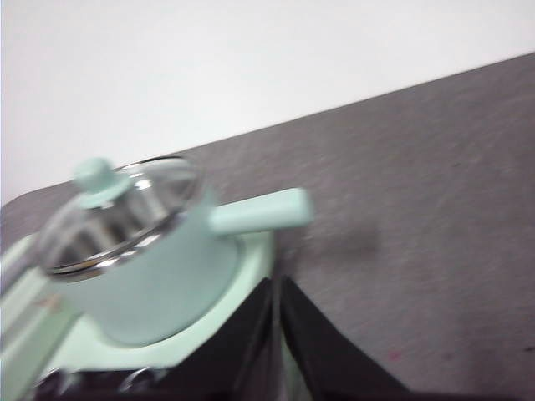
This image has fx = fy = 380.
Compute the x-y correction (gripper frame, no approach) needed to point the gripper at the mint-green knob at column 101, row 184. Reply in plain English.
It's 5.5 inches left and 1.1 inches down.
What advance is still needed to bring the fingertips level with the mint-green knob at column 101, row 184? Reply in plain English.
Looks like 7.3 inches.
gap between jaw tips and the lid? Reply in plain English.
That's about 8.9 inches.
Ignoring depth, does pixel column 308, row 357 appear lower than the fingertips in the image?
Yes.
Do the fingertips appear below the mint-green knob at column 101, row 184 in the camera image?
Yes.
